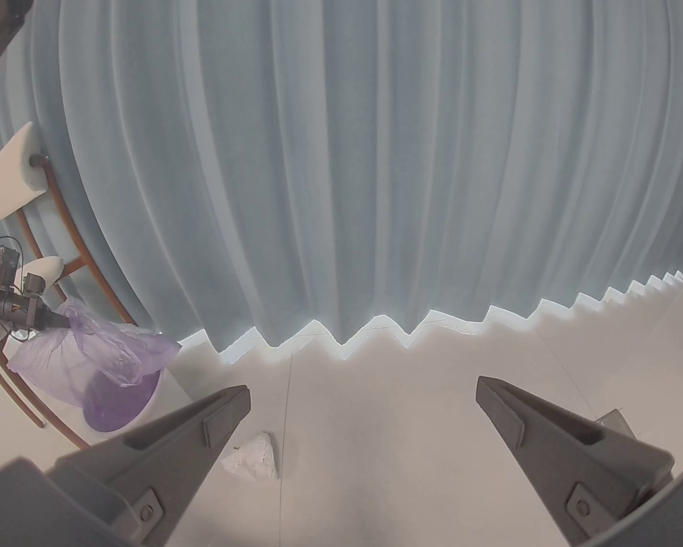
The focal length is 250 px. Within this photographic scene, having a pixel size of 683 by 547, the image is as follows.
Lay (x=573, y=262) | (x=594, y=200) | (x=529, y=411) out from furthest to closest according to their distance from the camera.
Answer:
(x=573, y=262) > (x=594, y=200) > (x=529, y=411)

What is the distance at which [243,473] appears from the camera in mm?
466

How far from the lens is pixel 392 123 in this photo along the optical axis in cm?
42.4

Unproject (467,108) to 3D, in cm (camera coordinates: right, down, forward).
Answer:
(22.3, -30.0, 36.3)

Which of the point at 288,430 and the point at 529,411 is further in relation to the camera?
the point at 288,430

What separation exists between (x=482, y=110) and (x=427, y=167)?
6.04 inches

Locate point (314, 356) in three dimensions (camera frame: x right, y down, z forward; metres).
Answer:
(-0.088, 0.263, 0.781)

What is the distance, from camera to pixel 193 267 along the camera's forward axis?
1.970 feet

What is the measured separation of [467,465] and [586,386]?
0.39 meters

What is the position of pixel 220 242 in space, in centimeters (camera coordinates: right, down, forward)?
(-32.2, -8.0, 63.4)

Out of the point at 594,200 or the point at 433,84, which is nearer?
the point at 433,84

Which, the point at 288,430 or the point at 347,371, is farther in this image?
the point at 347,371

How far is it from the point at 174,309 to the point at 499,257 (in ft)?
3.10

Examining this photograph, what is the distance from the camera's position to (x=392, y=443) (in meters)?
0.53

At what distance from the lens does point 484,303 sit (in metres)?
0.64

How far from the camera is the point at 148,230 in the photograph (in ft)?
1.83

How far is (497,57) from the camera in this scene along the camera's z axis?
0.30 m

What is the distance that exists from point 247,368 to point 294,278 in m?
0.34

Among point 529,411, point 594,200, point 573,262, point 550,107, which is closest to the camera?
point 529,411

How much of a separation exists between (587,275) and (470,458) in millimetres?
650

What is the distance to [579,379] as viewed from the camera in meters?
0.47

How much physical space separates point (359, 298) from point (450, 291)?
26.2 cm

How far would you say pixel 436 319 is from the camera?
2.818ft
